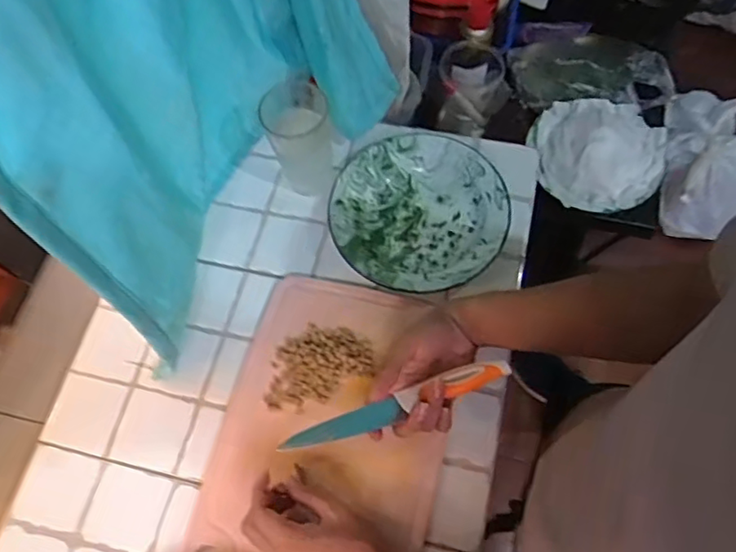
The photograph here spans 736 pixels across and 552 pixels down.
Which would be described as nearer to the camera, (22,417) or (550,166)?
(550,166)

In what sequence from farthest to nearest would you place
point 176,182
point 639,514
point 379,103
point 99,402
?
point 379,103 → point 99,402 → point 176,182 → point 639,514

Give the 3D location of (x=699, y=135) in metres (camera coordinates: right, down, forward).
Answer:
(0.679, -0.288, 1.200)

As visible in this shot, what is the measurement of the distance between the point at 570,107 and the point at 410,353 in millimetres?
581

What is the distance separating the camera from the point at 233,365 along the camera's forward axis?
0.677 meters

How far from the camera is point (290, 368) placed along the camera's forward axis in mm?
657

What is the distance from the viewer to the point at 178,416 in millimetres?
658

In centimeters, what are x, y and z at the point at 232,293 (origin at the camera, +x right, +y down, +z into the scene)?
(-16.4, 2.1, 71.0)

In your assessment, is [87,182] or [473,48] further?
[473,48]

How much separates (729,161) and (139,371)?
46.10 inches

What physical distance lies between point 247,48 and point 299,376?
1.244ft

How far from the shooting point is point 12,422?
4.987 ft

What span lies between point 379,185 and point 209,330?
276 millimetres

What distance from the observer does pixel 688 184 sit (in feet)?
3.858

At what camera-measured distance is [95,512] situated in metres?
0.620

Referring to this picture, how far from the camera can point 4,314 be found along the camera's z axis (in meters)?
1.571

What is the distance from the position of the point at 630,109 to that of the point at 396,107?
1.363ft

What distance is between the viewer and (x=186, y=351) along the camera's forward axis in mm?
682

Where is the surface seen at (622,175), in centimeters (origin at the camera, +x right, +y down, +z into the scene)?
(38.5, -15.3, 88.9)

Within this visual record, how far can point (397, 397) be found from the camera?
599 millimetres

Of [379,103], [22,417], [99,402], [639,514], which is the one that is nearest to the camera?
[639,514]

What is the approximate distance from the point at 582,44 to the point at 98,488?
0.971 m
